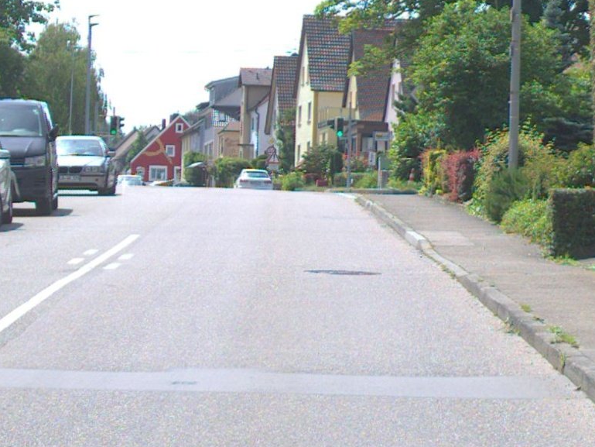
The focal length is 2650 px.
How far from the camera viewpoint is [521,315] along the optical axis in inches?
838

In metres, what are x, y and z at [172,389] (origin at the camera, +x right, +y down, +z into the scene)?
(-0.71, 0.94, 15.24)

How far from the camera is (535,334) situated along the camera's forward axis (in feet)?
63.4

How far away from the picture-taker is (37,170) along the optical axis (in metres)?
44.0

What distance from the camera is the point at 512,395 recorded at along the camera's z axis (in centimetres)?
1520

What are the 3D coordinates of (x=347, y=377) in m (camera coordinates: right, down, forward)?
(0.31, 0.93, 16.24)

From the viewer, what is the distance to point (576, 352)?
17125mm

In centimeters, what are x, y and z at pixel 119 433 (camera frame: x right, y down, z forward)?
(-87, 101, 1293)

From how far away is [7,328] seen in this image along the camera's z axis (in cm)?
1931

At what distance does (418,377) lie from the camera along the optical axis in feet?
53.5

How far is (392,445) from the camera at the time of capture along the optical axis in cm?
1265

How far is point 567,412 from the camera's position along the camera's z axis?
14400mm
